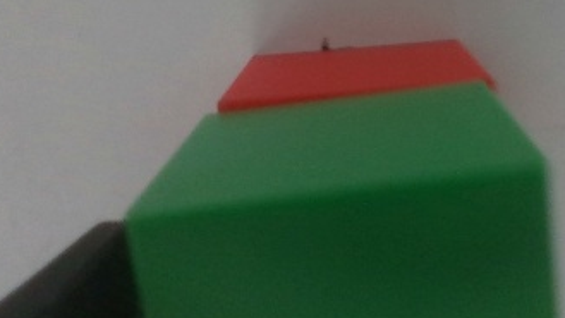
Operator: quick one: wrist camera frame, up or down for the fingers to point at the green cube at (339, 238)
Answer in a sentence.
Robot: The answer is up.
